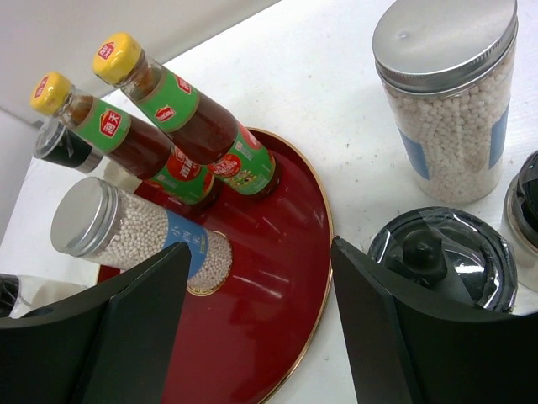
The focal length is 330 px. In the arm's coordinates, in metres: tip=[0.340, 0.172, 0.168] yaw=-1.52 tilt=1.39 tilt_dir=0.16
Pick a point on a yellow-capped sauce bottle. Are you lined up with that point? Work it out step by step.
Yellow-capped sauce bottle: pixel (200, 126)
Going straight down, the gripper lands at: (359, 303)
Offset right in the image ≈ -0.067 m
Offset up in the image ≈ 0.118 m
Image right, in the arm's axes = (cos(yaw), sin(yaw)) = (cos(-1.52), sin(-1.52)) = (0.051, -0.999)
Image up, in the arm's axes = (-sin(yaw), cos(yaw)) = (0.999, 0.051)
Move = offset right × image right + offset up × image up = -0.067 × (0.051, -0.999) + 0.118 × (0.999, 0.051) = (0.114, 0.073) m
Goal = tip + move = (0.340, 0.172) + (0.114, 0.073) = (0.454, 0.245) m
Length of the move = √(0.114² + 0.073²) = 0.135 m
Lined up (within 0.02 m)? 0.135 ≥ 0.02, so no
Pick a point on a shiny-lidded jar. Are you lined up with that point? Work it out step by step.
Shiny-lidded jar: pixel (443, 54)
Going straight down, the gripper lands at: (359, 303)
Offset right in the image ≈ 0.094 m
Offset up in the image ≈ 0.067 m
Image right, in the arm's axes = (cos(yaw), sin(yaw)) = (cos(-1.52), sin(-1.52)) = (0.051, -0.999)
Image up, in the arm's axes = (-sin(yaw), cos(yaw)) = (0.999, 0.051)
Move = offset right × image right + offset up × image up = 0.094 × (0.051, -0.999) + 0.067 × (0.999, 0.051) = (0.072, -0.090) m
Goal = tip + move = (0.340, 0.172) + (0.072, -0.090) = (0.412, 0.082) m
Length of the move = √(0.072² + (-0.090)²) = 0.115 m
Lined up (within 0.02 m)? 0.115 ≥ 0.02, so no
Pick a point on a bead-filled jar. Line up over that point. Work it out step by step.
Bead-filled jar: pixel (103, 225)
Going straight down, the gripper lands at: (359, 303)
Offset right in the image ≈ -0.120 m
Offset up in the image ≈ 0.039 m
Image right, in the arm's axes = (cos(yaw), sin(yaw)) = (cos(-1.52), sin(-1.52)) = (0.051, -0.999)
Image up, in the arm's axes = (-sin(yaw), cos(yaw)) = (0.999, 0.051)
Move = offset right × image right + offset up × image up = -0.120 × (0.051, -0.999) + 0.039 × (0.999, 0.051) = (0.033, 0.122) m
Goal = tip + move = (0.340, 0.172) + (0.033, 0.122) = (0.373, 0.294) m
Length of the move = √(0.033² + 0.122²) = 0.126 m
Lined up before moving (within 0.02 m)? 0.126 ≥ 0.02, so no
